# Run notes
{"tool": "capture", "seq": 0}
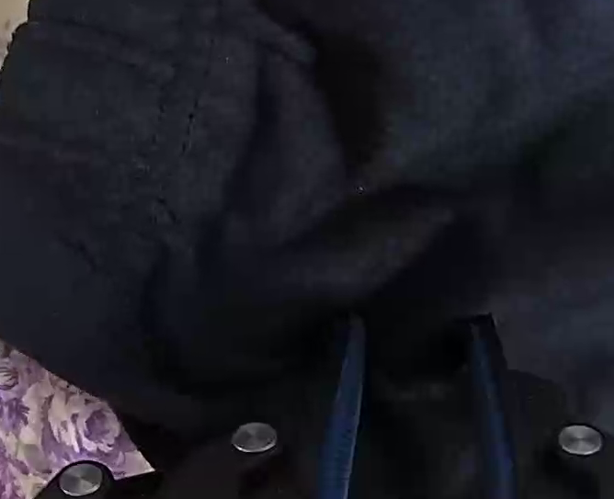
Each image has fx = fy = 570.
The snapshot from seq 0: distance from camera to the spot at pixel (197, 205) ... 10 centimeters
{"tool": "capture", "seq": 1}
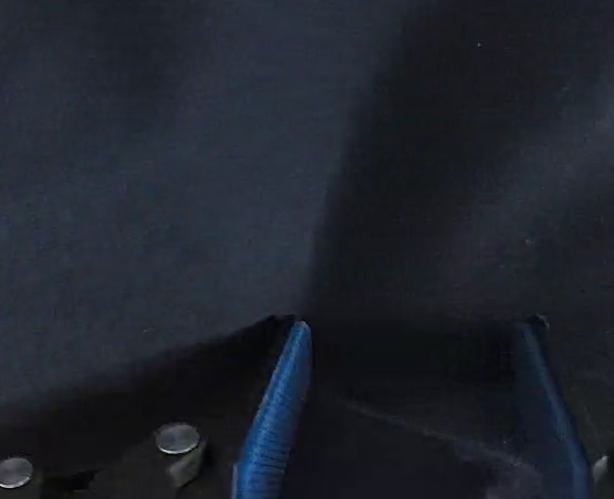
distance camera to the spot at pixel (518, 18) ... 10 centimeters
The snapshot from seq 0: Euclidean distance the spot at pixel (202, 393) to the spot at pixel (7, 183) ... 5 centimeters
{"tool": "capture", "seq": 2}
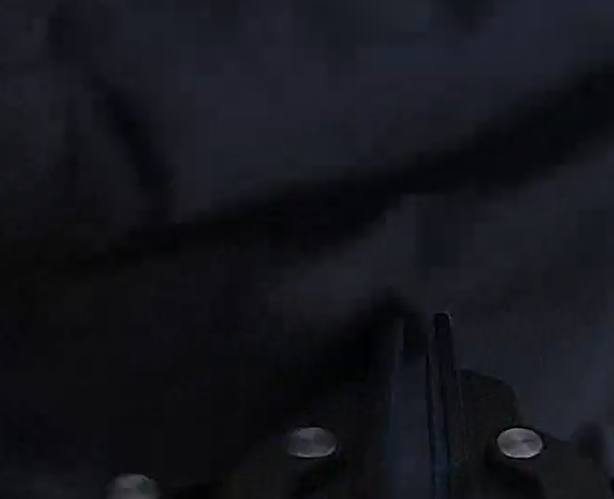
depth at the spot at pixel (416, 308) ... 12 centimeters
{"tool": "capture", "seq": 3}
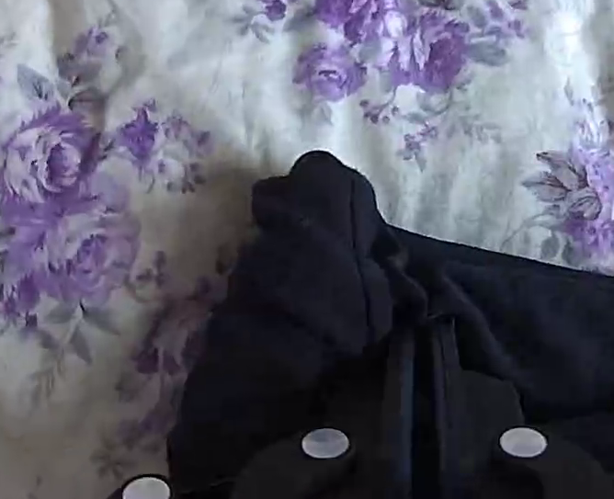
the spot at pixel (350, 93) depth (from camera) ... 13 centimeters
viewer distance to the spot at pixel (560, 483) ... 6 centimeters
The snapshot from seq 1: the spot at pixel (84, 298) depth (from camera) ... 10 centimeters
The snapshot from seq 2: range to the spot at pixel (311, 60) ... 11 centimeters
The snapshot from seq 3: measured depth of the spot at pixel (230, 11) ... 13 centimeters
